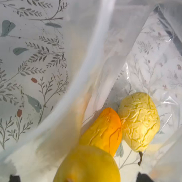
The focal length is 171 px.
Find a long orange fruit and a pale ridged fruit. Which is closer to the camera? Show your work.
Long orange fruit: at (103, 132), depth ≈ 22.7 cm
Pale ridged fruit: at (139, 119), depth ≈ 25.3 cm
Comparison: 22.7 < 25.3
Answer: long orange fruit
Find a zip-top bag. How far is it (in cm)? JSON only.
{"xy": [175, 71], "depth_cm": 42.4}
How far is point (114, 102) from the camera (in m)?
0.310
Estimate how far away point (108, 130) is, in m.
0.230
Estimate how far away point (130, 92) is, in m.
0.334
